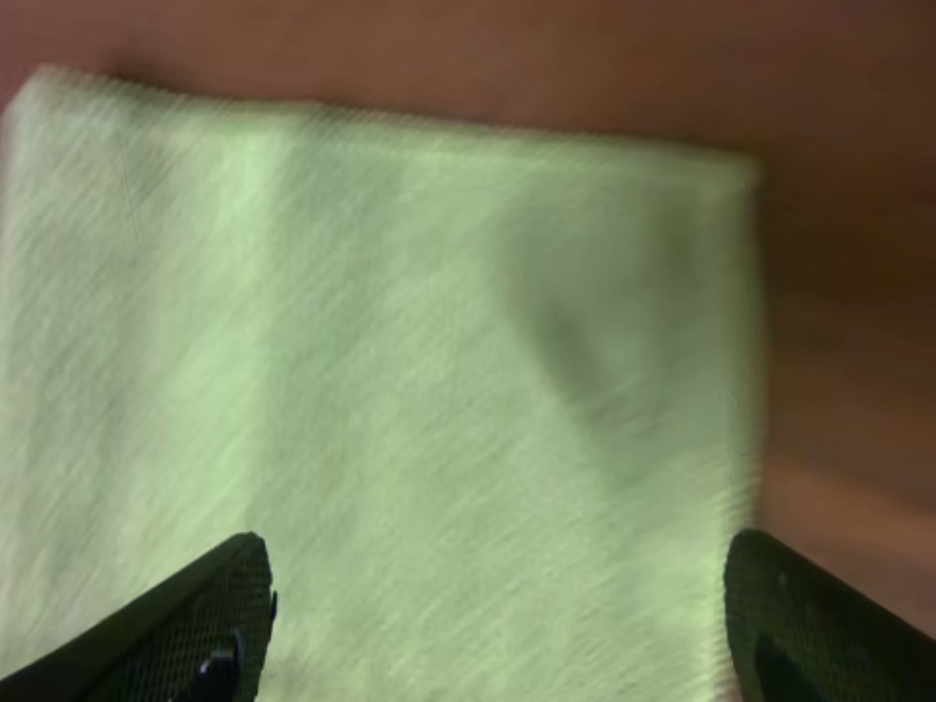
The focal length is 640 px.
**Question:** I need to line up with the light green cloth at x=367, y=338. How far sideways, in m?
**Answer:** 0.033 metres to the left or so.

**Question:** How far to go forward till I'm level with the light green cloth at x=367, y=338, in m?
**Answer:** 0.082 metres forward.

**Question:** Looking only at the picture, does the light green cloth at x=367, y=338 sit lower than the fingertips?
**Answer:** No.

